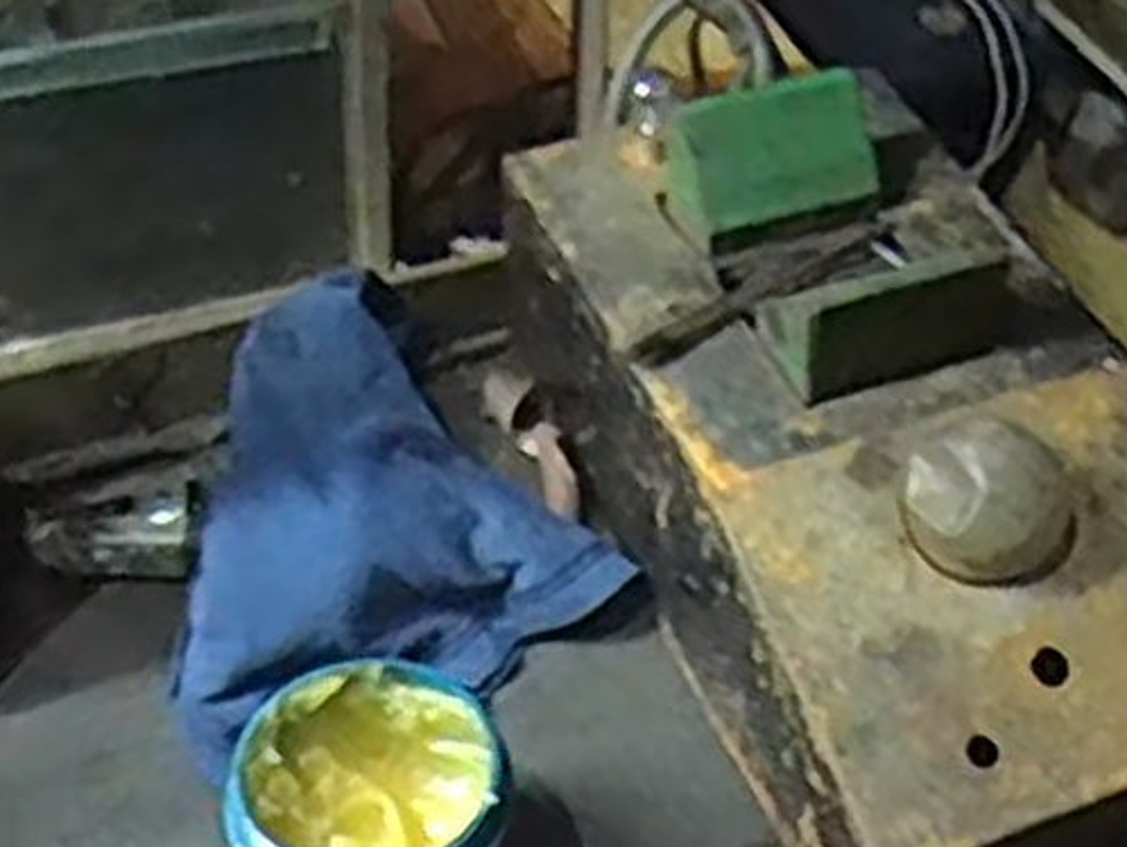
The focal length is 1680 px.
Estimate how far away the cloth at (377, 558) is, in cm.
68.8
